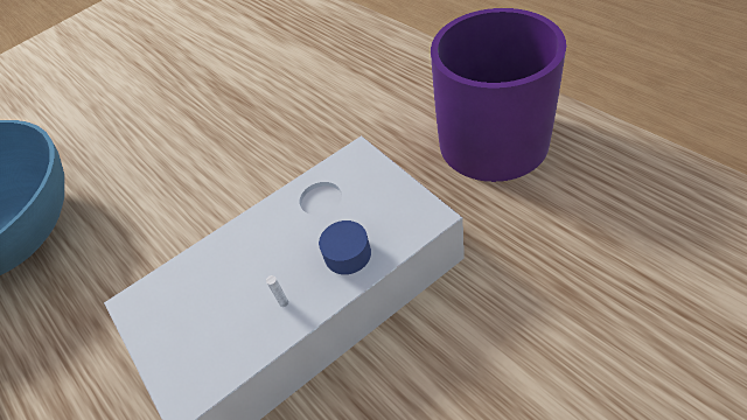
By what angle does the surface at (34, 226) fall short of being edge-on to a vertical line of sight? 20°
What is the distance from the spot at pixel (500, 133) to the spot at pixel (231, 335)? 195 mm
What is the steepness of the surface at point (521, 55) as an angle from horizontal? 90°
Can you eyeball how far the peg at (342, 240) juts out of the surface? 14 mm
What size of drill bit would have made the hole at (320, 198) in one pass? 26 mm
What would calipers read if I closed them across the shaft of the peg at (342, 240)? 26 mm
